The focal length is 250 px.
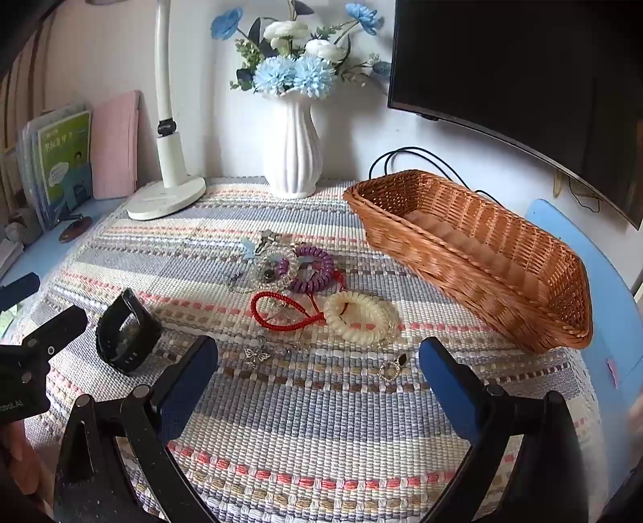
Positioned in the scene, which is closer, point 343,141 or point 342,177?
point 343,141

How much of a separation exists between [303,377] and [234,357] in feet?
0.175

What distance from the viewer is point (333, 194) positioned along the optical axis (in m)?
0.396

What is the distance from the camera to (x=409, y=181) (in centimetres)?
32.3

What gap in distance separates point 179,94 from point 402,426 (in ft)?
1.979

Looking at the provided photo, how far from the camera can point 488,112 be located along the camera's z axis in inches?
9.68

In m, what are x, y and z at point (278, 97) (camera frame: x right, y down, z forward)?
(-0.056, -0.225, 0.266)

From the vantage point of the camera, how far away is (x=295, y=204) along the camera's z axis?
1.186ft

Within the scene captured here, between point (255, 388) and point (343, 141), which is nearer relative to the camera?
point (255, 388)

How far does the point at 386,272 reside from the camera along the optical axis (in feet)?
0.817

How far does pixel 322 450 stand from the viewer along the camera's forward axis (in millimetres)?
120

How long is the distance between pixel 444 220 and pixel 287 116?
0.271 meters

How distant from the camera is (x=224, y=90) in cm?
34.9

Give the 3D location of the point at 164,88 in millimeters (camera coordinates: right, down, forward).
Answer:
(-266, -306, 272)

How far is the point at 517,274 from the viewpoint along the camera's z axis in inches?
9.33

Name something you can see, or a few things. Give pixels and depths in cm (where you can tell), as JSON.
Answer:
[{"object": "cream coil bracelet", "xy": [359, 316]}, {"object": "purple coil bracelet", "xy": [311, 268]}, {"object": "butterfly charm", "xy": [258, 355], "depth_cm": 17.0}, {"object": "black watch", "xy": [125, 332], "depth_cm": 16.9}, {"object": "red cord bracelet", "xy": [281, 311]}, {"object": "wicker basket", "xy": [474, 250], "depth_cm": 27.2}]

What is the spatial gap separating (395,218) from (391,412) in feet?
0.521
